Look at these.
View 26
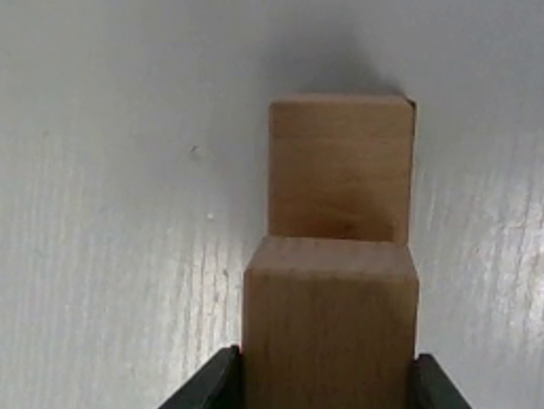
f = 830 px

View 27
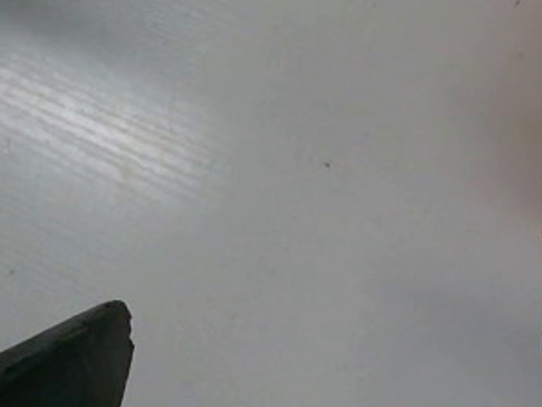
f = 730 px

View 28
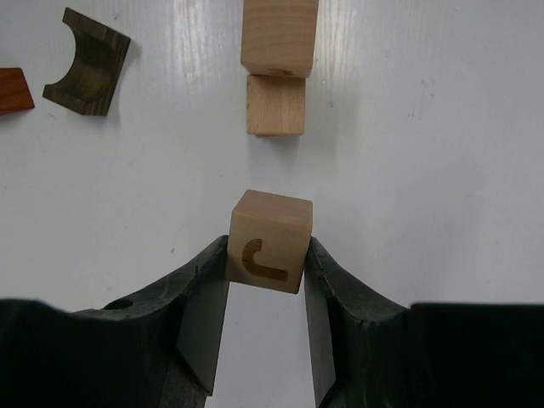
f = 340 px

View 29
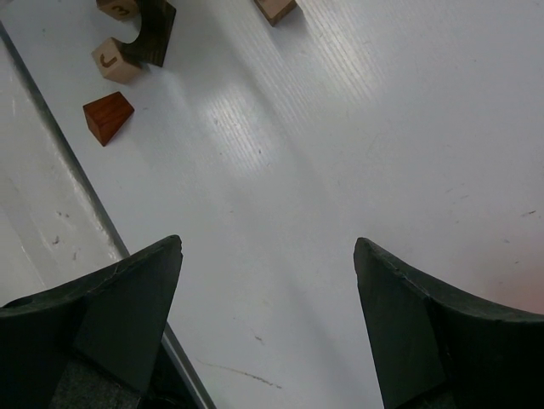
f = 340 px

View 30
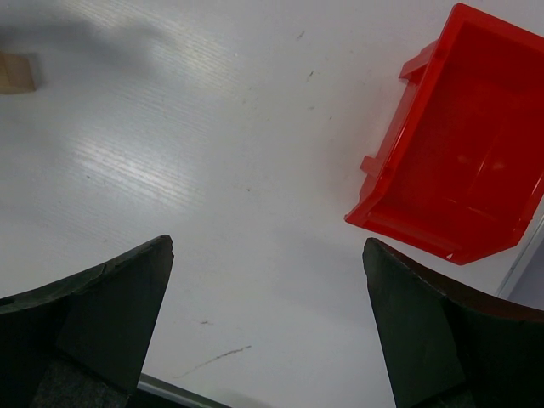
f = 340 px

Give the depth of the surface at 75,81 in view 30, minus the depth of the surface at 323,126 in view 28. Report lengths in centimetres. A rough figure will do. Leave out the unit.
7
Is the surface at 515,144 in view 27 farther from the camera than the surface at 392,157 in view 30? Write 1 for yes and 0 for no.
1
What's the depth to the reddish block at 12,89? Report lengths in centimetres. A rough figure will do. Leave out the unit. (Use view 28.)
24
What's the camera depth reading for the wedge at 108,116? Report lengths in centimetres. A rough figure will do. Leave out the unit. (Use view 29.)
35
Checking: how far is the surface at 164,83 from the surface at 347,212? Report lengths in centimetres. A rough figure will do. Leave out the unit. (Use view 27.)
10
